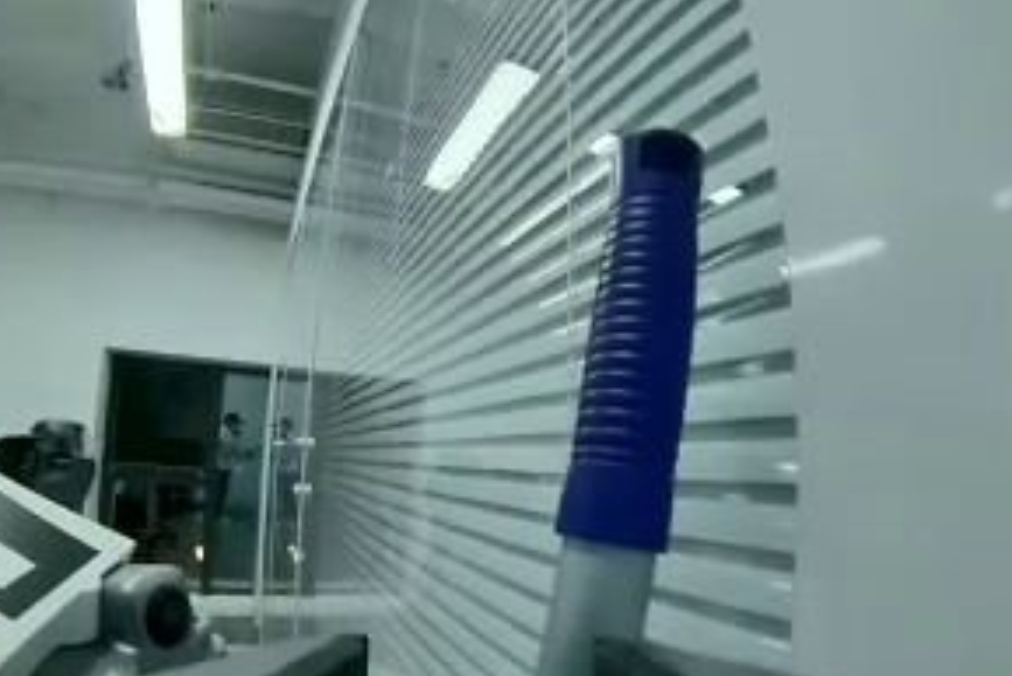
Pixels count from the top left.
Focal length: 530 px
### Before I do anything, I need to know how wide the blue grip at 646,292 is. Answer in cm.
2.8

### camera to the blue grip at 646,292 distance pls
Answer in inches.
5.5

